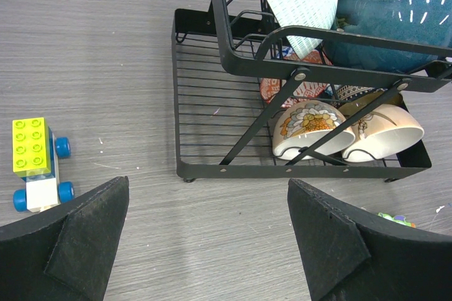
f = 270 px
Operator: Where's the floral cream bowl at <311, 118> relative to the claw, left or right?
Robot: Going by the photo, right.
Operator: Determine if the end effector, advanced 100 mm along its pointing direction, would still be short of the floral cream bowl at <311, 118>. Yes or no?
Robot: yes
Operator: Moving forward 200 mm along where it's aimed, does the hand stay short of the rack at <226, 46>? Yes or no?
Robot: no
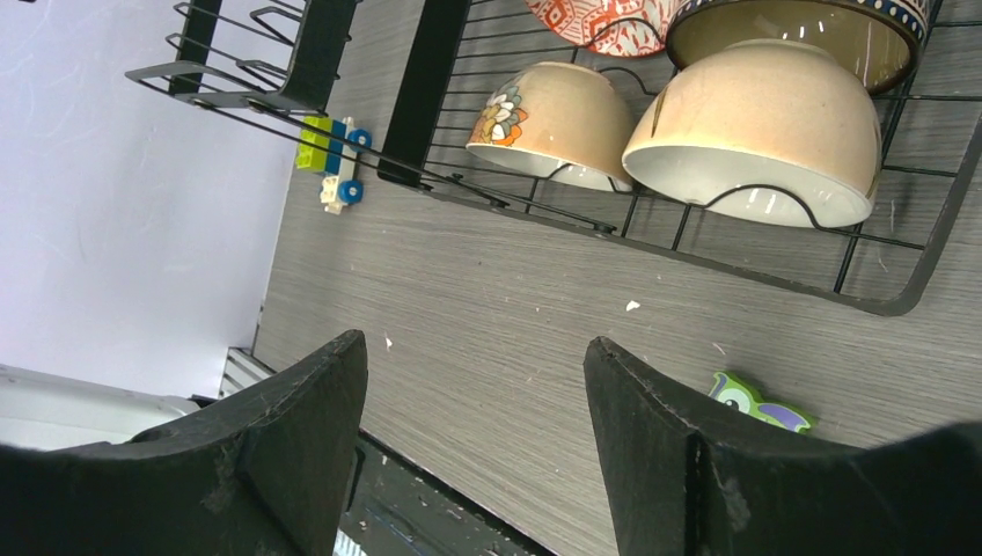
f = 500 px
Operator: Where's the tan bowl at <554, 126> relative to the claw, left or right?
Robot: Going by the photo, right.
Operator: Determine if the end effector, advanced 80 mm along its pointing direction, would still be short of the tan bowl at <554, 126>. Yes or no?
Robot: yes
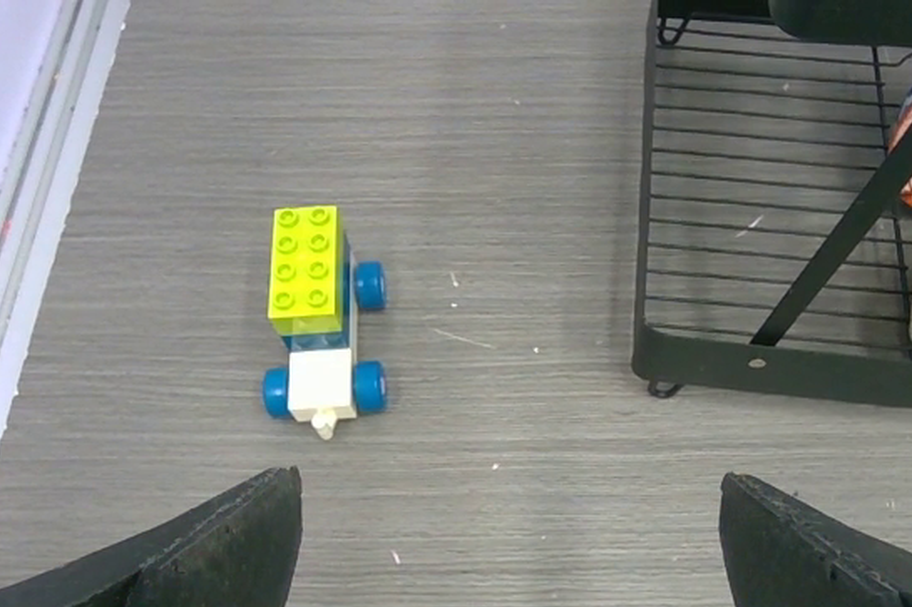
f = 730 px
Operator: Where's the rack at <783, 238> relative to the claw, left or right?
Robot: Going by the photo, right.
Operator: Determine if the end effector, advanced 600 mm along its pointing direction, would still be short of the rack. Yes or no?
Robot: no
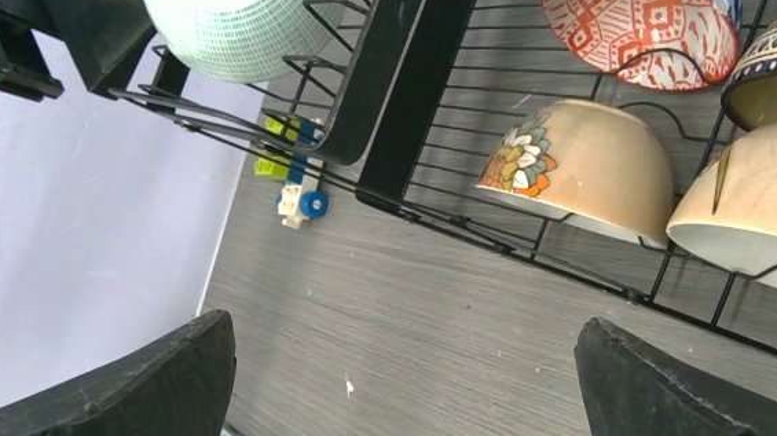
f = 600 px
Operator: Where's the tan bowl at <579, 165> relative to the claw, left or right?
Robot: Going by the photo, right.
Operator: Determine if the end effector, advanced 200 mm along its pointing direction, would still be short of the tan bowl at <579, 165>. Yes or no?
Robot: no
